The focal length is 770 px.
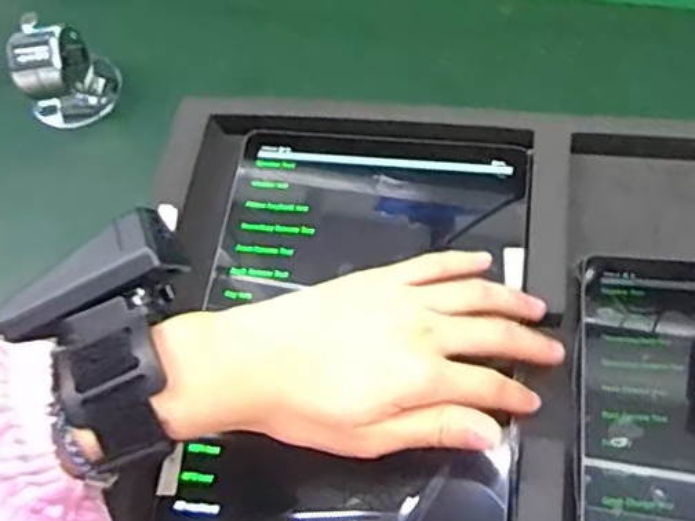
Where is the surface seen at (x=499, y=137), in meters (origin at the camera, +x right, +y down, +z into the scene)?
(0.088, -0.070, 0.427)

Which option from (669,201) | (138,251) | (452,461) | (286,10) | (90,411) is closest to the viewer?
(90,411)

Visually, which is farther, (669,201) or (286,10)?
(286,10)

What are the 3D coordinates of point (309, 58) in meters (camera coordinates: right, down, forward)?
(-0.021, -0.132, 0.505)

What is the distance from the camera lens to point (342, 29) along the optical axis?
50.9 cm

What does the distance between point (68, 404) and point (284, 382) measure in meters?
0.075

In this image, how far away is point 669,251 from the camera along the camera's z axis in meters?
0.410

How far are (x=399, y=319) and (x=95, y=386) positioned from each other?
11.8 cm

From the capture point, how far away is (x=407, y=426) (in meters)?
0.322

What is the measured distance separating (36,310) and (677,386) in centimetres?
85.2

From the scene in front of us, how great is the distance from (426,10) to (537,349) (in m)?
0.263

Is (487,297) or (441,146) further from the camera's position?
(441,146)

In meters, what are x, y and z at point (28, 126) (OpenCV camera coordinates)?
(-0.200, -0.089, 0.536)

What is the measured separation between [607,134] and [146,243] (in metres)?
0.248

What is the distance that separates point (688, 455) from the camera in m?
0.951

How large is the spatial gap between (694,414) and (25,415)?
88.5 centimetres

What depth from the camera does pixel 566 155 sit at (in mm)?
414

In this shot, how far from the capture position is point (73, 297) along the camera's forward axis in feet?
1.095

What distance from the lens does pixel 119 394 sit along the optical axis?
0.296m

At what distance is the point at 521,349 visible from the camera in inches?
13.94

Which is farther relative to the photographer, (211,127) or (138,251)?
(211,127)

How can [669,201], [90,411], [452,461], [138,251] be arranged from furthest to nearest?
[669,201], [452,461], [138,251], [90,411]

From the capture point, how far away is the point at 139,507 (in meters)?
0.395
